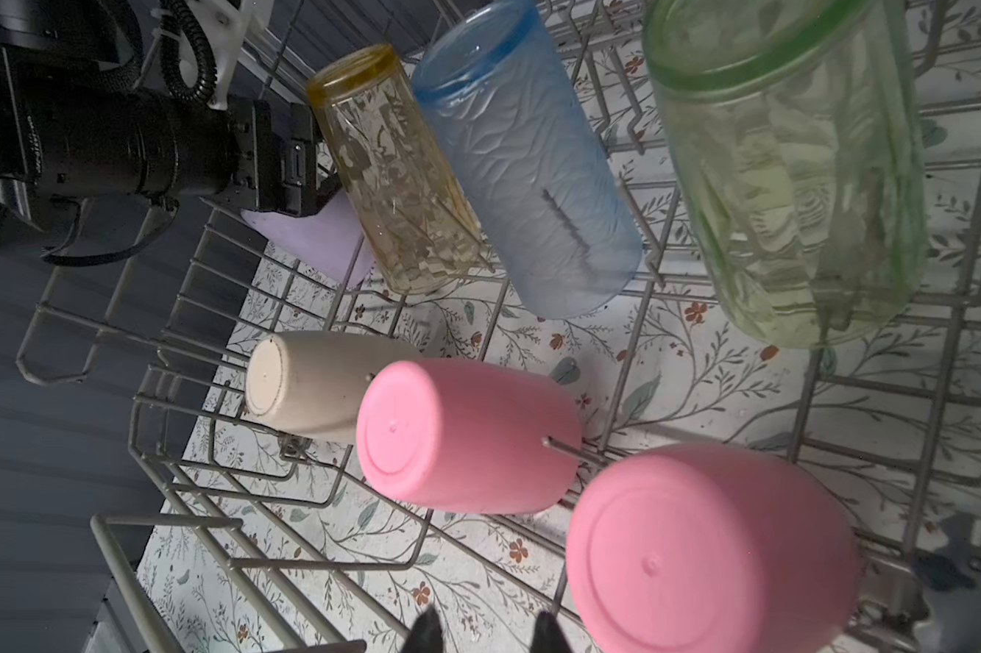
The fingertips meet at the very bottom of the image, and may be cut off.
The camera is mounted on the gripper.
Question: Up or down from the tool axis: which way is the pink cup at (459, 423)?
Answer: Down

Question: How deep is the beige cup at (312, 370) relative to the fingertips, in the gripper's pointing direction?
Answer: 7.5 inches

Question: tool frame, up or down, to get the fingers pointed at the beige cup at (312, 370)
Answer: Down

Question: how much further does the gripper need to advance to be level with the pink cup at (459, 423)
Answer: 4.6 inches

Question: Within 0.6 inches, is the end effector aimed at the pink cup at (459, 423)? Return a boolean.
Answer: False

